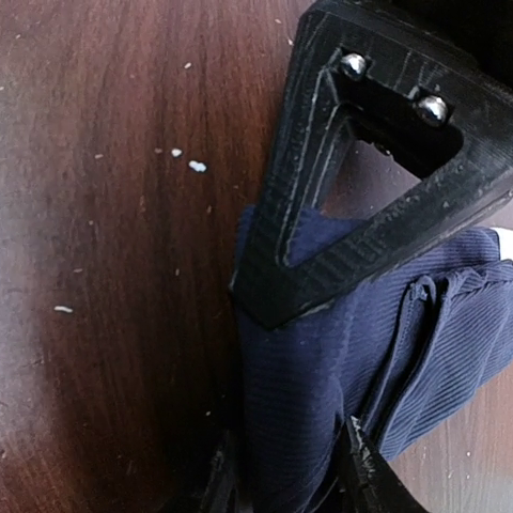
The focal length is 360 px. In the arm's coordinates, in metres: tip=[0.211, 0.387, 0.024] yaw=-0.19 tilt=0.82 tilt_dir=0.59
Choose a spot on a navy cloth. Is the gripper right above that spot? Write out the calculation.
Navy cloth: pixel (403, 347)
Going straight down, the gripper lands at: (290, 448)
Gap right in the picture ≈ 0.055 m
Gap up in the picture ≈ 0.024 m
Picture right, in the arm's axes = (cos(yaw), sin(yaw)) = (cos(-0.19), sin(-0.19)) = (0.982, -0.189)
Picture up, in the arm's axes = (-sin(yaw), cos(yaw)) = (0.189, 0.982)
Move = gap right × picture right + gap up × picture up = 0.055 × (0.982, -0.189) + 0.024 × (0.189, 0.982) = (0.059, 0.013) m
Target = tip + move = (0.211, 0.387) + (0.059, 0.013) = (0.270, 0.400) m
Length of the move = √(0.059² + 0.013²) = 0.060 m
Lined up (within 0.02 m)? 0.060 ≥ 0.02, so no
